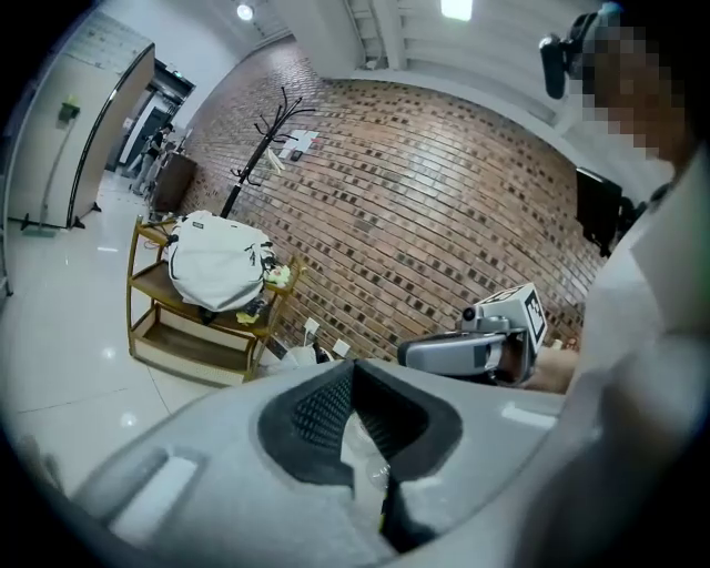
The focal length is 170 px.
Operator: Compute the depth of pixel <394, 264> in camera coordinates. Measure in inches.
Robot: Looks like 37.0 inches.
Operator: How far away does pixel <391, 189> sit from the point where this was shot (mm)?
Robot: About 948 millimeters from the camera.
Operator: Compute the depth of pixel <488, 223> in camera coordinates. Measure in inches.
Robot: Roughly 31.0 inches from the viewpoint.
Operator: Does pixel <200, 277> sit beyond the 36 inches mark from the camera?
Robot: No
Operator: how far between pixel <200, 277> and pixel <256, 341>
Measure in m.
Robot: 0.695 meters
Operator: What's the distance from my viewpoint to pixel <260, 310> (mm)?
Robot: Roughly 613 millimeters from the viewpoint.
